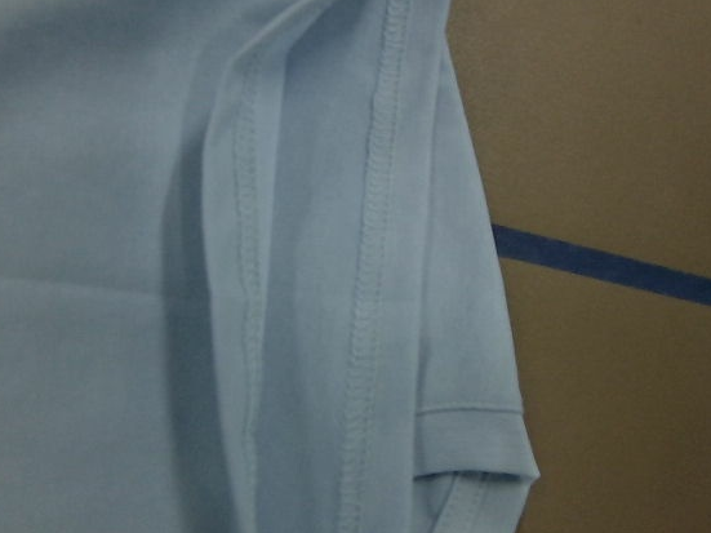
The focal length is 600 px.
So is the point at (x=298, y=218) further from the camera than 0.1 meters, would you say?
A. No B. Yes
B
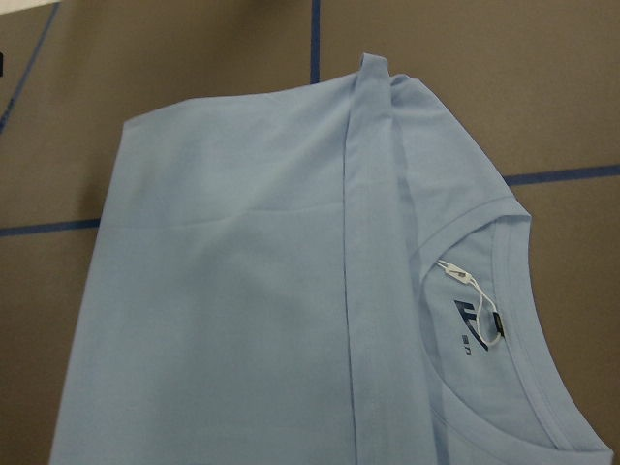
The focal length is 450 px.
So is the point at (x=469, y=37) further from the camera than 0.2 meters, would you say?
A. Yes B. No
A
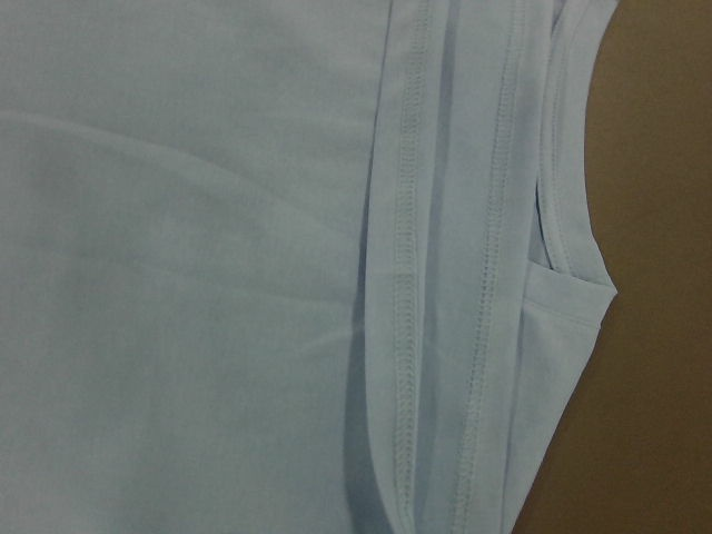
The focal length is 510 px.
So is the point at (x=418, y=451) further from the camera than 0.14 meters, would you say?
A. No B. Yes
B
